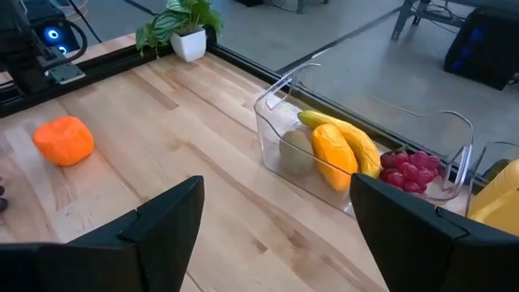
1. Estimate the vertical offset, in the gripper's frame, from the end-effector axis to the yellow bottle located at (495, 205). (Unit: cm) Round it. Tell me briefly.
9 cm down.
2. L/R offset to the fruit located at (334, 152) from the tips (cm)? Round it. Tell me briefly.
Probably 10 cm right.
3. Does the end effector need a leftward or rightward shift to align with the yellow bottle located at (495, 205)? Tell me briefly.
Right for the yellow bottle located at (495, 205).
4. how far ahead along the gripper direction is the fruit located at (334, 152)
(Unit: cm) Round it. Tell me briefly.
Around 25 cm to go.
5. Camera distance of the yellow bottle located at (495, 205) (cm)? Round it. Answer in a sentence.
It's about 25 cm away.
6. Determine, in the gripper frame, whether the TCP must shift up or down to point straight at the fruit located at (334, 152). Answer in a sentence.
The gripper should go down.
